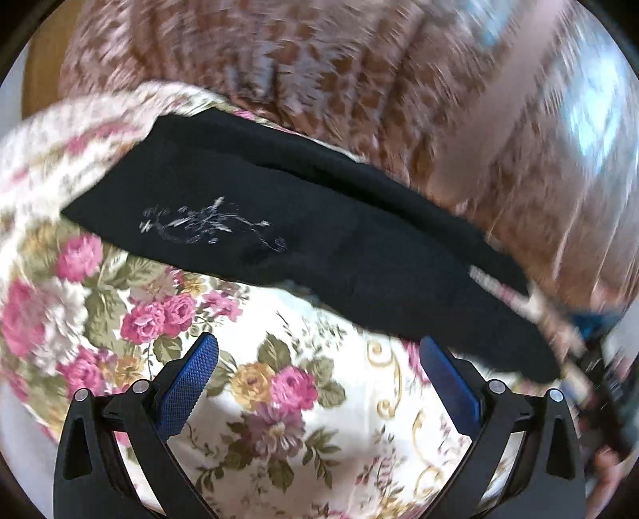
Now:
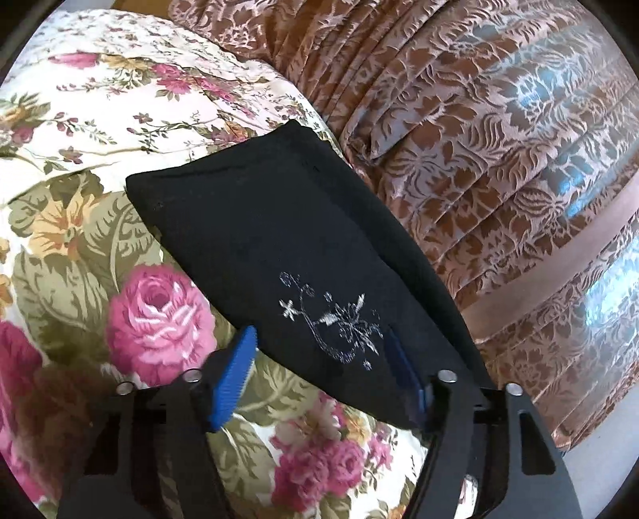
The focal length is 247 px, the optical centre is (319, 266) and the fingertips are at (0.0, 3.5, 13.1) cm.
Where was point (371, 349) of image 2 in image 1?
[220, 229]
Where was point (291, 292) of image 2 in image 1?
[150, 217]
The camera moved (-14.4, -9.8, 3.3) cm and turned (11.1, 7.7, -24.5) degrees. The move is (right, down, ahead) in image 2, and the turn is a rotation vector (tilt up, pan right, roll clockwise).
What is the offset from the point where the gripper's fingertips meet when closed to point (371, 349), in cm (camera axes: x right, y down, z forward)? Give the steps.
Same point in image 1: (220, 229)
Lens distortion: small
Corrected for the turn = (220, 229) rotated by (-11.1, -7.7, 24.5) degrees = (199, 229)
Shift in x = 199 - 371 = -172 px
Pixels from centre = 199 - 319 = -120 px
Depth = (focal length * move right - pixels from centre * move ahead) / shift = (247 * (-14.4) - (-120) * 3.3) / (-172) = (-3556.8 - (-396)) / (-172) = -3160.8 / (-172) = 18.4 cm
Right of the camera: about 4.1 cm
Down from the camera: about 6.5 cm
From the fingertips = (right, down, depth) - fingertips = (4.1, 6.5, 18.4) - (0.0, 3.5, 13.1) = (4.1, 3.0, 5.3) cm
Between the fingers? no
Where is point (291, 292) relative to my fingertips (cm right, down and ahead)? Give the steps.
Same point in image 1: (150, 217)
Lens distortion: too large to triangulate
Estimated depth: about 15.2 cm
Right of the camera = (x - centre x) * depth / focal length = (291 - 319) * 15.2 / 247 = -1.7 cm
Down from the camera = (y - centre y) * depth / focal length = (292 - 266) * 15.2 / 247 = 1.6 cm
From the fingertips = (right, down, depth) - fingertips = (-1.7, 1.6, 15.2) - (0.0, 3.5, 13.1) = (-1.7, -1.9, 2.1) cm
Between the fingers? no
